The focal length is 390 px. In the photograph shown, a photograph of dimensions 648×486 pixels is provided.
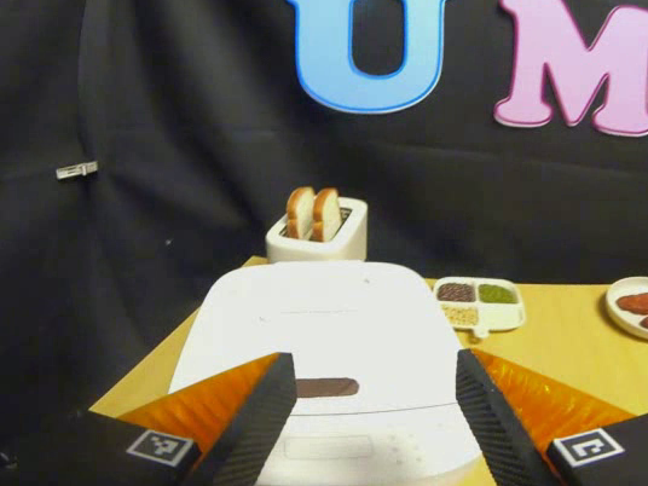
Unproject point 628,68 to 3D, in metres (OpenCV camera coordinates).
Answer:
(0.581, -0.355, 0.495)

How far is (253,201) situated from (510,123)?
0.541 meters

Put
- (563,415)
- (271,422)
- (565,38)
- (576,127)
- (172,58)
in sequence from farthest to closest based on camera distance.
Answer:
(172,58) → (576,127) → (565,38) → (271,422) → (563,415)

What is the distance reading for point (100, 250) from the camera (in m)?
0.855

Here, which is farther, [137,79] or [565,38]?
[137,79]

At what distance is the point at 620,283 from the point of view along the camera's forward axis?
1.932 ft

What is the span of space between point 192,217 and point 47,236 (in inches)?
14.09

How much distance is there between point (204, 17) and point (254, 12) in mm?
114

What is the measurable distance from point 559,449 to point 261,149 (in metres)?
0.747

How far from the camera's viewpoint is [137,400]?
1.415 ft

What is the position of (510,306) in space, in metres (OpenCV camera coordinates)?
(0.311, 0.134, 0.600)

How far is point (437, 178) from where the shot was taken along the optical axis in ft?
2.273

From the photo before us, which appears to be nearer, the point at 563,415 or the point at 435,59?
the point at 563,415

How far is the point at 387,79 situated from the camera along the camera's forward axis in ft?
2.047

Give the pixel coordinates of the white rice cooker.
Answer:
(339, 383)

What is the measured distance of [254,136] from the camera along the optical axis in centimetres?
73.1

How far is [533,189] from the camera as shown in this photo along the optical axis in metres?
0.661

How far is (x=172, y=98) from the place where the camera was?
2.368 feet
